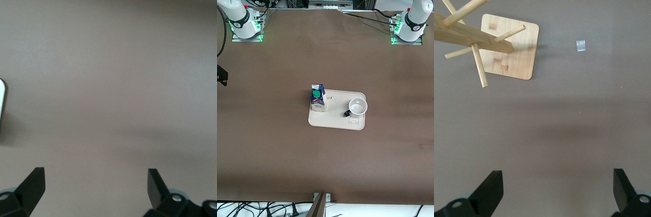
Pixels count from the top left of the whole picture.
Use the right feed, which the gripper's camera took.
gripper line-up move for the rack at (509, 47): 156 mm left and 180 mm up
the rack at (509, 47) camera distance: 499 mm
